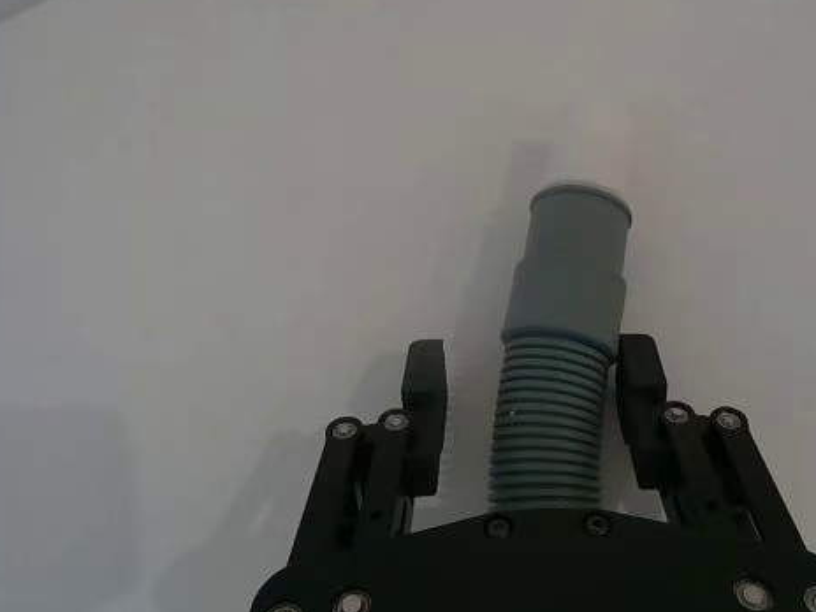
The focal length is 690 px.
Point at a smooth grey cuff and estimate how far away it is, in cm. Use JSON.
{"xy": [577, 240], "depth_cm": 16.7}
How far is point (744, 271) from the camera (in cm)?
18.6
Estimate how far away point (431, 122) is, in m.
0.207
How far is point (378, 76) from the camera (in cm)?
21.4
